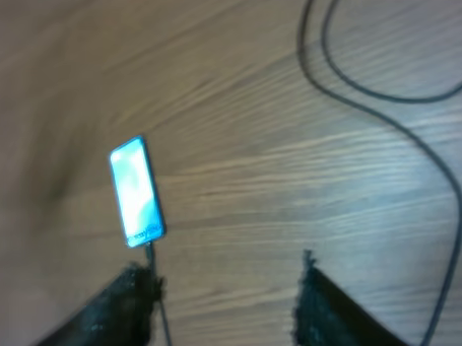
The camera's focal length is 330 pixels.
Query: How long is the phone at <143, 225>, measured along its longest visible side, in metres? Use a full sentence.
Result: Along its longest axis, the phone at <143, 225> measures 0.16 m.
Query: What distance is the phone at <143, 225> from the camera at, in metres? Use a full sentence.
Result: The phone at <143, 225> is at a depth of 0.49 m.
